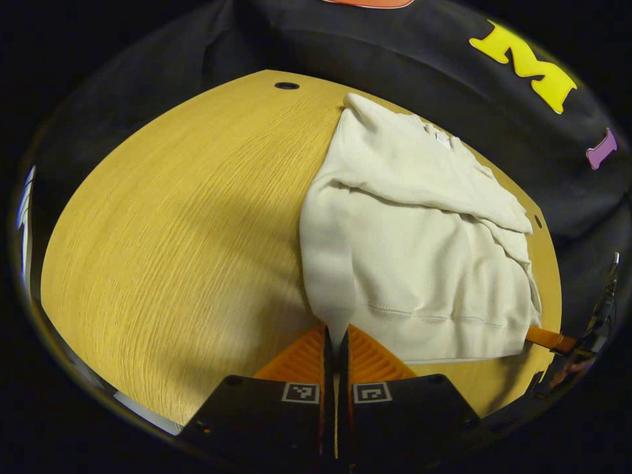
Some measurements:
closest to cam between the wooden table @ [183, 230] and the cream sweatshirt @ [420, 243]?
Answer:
wooden table
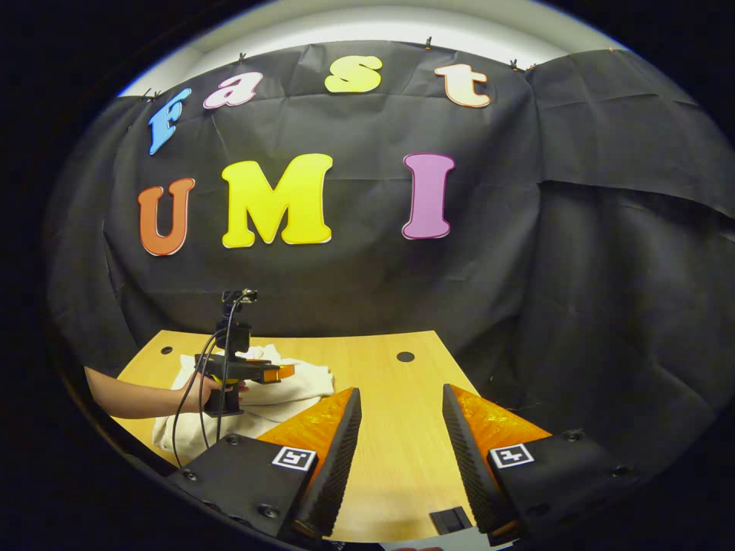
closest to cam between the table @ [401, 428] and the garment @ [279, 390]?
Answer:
table
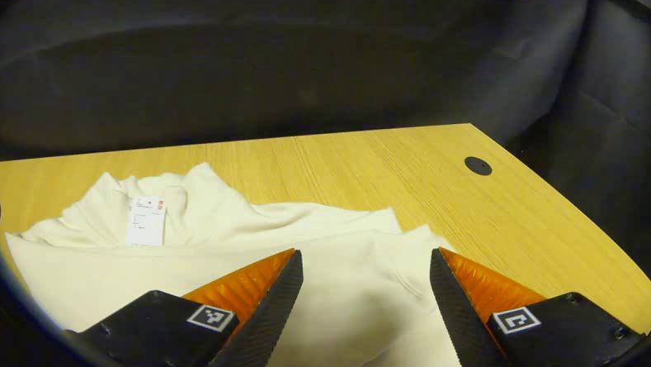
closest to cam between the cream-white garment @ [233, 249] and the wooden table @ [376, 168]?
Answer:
cream-white garment
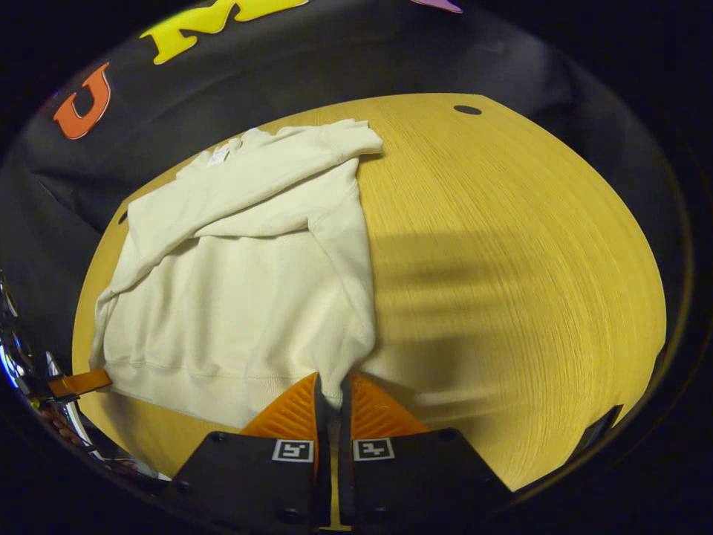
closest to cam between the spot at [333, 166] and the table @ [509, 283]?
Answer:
table @ [509, 283]
